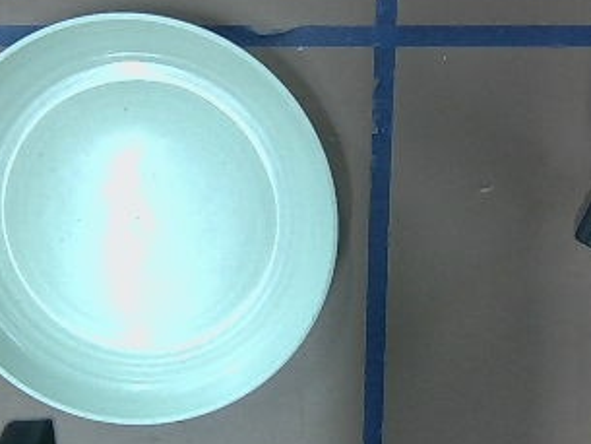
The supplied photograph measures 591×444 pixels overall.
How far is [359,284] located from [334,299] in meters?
0.01

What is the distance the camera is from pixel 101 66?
423mm

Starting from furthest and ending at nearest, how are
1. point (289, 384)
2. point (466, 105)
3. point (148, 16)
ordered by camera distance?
1. point (289, 384)
2. point (466, 105)
3. point (148, 16)

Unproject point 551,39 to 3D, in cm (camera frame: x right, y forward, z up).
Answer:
(11.9, 42.5, 8.5)

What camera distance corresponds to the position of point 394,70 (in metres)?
0.43

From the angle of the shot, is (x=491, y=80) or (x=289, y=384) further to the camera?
(x=289, y=384)

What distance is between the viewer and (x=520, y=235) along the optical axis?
1.456 feet

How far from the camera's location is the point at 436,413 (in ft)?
1.52

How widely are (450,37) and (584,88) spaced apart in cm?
6.7

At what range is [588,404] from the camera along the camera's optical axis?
460mm

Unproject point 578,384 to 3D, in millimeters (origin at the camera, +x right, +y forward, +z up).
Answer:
(141, 458, -81)

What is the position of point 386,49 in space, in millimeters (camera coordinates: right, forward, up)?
(43, 428, 81)

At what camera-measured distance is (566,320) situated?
45.2 cm

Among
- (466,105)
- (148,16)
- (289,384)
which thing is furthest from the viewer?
(289,384)

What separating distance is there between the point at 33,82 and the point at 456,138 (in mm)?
201

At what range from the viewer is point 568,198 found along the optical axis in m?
0.44

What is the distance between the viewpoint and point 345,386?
461 millimetres

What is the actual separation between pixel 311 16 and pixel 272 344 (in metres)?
0.16

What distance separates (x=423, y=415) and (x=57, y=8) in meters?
0.27

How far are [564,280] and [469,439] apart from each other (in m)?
0.09

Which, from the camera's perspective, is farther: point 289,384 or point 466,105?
point 289,384

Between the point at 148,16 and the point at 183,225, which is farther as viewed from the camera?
the point at 183,225

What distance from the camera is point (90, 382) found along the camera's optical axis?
449 millimetres
